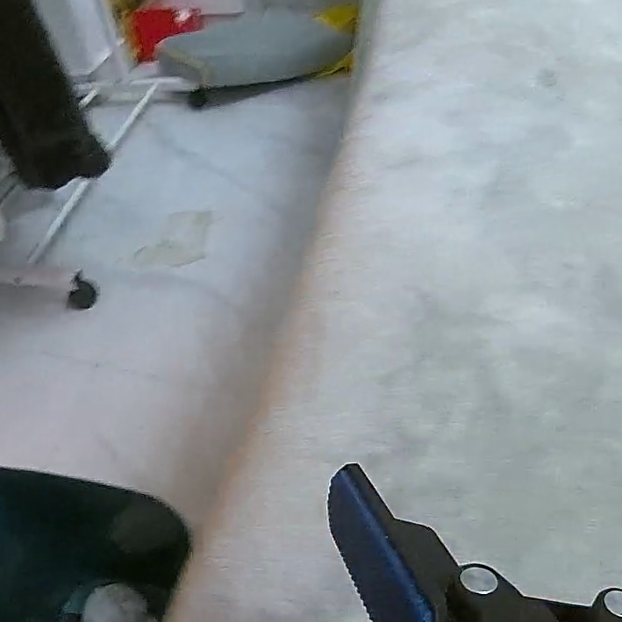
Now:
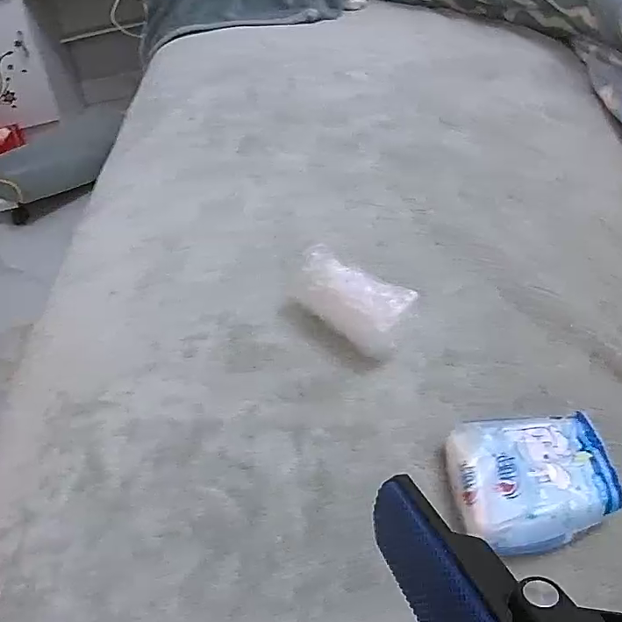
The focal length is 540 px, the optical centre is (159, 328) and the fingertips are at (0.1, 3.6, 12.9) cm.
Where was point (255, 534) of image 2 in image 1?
out of view
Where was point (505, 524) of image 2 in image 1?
out of view
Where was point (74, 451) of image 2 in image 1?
[459, 369]
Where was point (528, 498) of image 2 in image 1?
out of view
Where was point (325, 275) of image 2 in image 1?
out of view
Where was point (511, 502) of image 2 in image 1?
out of view
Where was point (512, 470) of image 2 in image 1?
out of view
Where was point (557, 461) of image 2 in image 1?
out of view
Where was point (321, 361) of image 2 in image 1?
out of view
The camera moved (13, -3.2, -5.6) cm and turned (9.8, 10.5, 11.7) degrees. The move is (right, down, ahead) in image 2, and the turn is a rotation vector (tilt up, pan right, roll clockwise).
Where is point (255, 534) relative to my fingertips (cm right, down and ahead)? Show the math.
In image 1: out of view, so can't triangulate
Depth ≈ 20.5 cm
Right of the camera ≈ 3.9 cm
Down from the camera ≈ 8.3 cm
Offset = (right, down, depth) - fingertips = (3.9, 8.3, 20.5) - (0.1, 3.6, 12.9) = (3.8, 4.7, 7.6) cm
If I closed now, would that point be between the fingertips? no
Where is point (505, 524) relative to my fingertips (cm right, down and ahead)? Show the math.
In image 1: out of view, so can't triangulate
Depth ≈ 16.1 cm
Right of the camera ≈ 12.9 cm
Down from the camera ≈ 7.3 cm
Offset = (right, down, depth) - fingertips = (12.9, 7.3, 16.1) - (0.1, 3.6, 12.9) = (12.8, 3.7, 3.2) cm
If I closed now, would that point be between the fingertips? no
